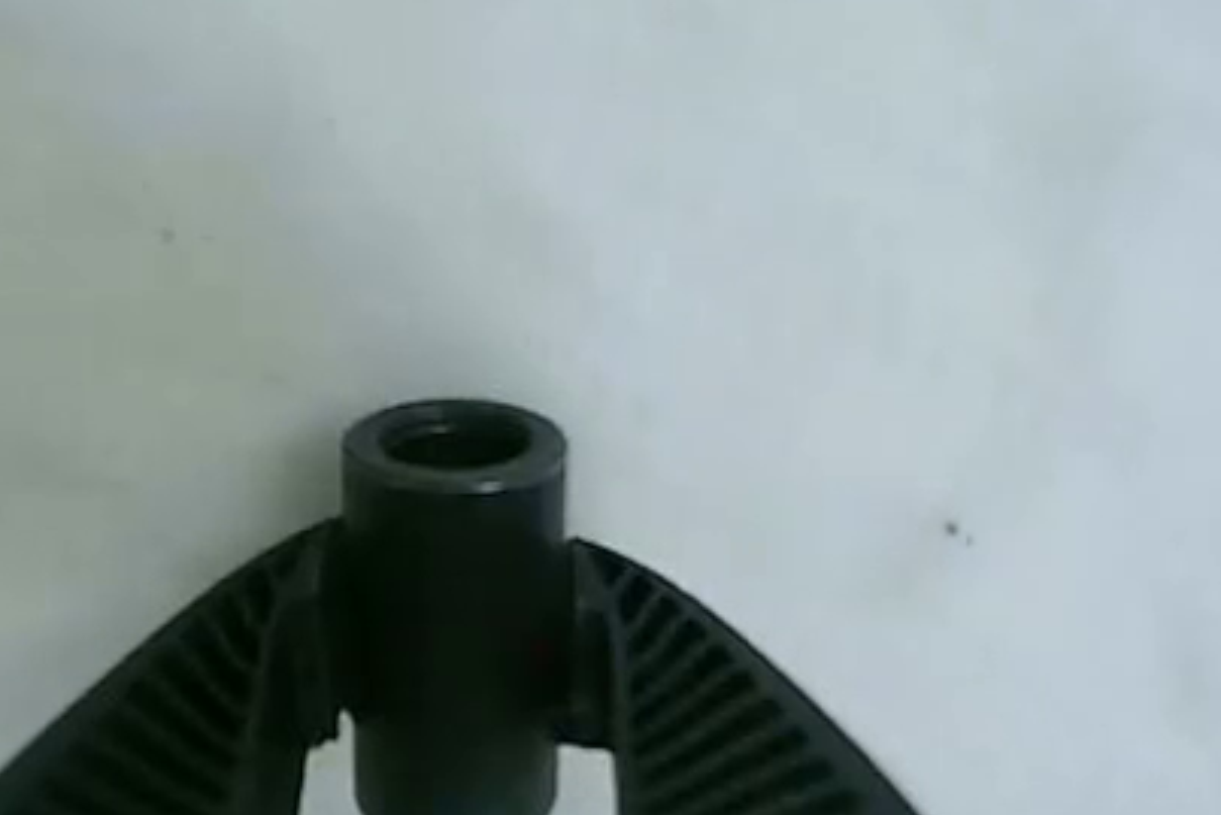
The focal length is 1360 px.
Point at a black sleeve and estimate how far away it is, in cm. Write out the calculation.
Location: (455, 568)
Edges: (322, 627), (601, 627)
Apparent span = 601 - 322 = 279 px
True span ≈ 2.5 cm
Depth = focal length · true span / apparent span = 1360 · 2.5 / 279 = 12.2 cm
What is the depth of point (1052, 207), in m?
0.130
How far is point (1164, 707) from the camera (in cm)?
14.8
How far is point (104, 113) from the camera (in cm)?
12.3
